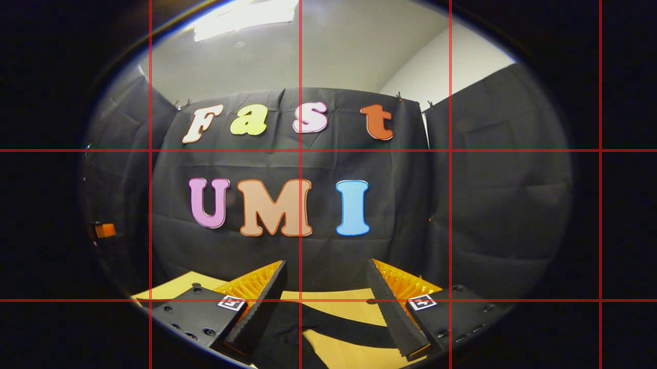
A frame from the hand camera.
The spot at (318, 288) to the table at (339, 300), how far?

12.7 centimeters.

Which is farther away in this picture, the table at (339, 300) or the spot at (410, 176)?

The spot at (410, 176).

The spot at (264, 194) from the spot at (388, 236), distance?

64.0 centimeters.

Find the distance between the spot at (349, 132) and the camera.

83.2 centimeters.

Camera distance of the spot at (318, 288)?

73.5 centimeters.

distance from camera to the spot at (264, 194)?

75.7 centimeters.

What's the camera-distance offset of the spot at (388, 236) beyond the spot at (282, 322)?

35.6 centimeters.

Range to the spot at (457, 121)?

64.6 centimeters.

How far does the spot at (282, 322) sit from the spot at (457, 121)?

136.9 centimeters.

